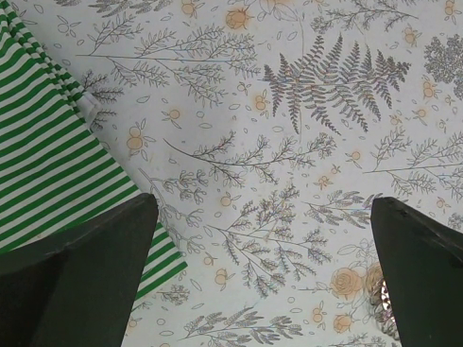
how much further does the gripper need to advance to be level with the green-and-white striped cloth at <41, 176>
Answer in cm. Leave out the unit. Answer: 9.2
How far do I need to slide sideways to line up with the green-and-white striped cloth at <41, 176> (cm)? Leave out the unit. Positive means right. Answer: -17.8
